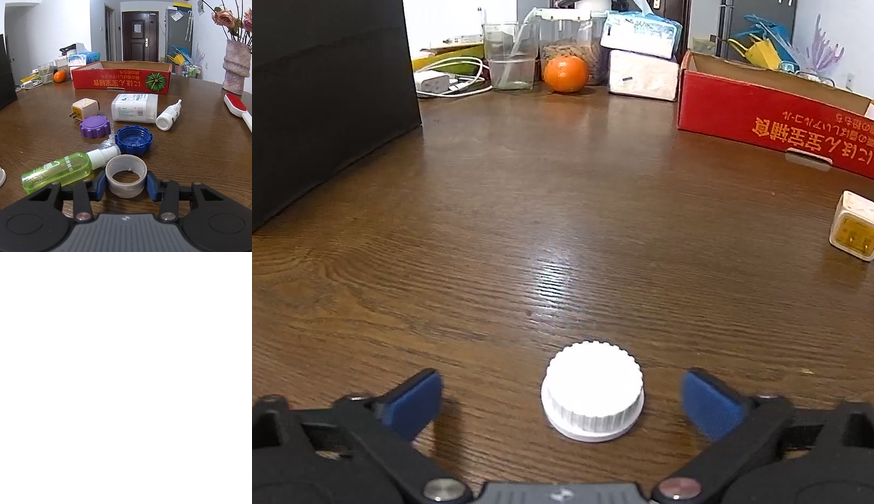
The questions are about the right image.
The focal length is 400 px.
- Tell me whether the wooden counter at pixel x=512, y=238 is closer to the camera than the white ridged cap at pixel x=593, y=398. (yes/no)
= no
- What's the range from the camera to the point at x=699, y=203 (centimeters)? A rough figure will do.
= 29
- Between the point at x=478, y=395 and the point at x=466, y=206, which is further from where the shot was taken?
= point at x=466, y=206
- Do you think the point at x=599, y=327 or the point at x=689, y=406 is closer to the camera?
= point at x=689, y=406
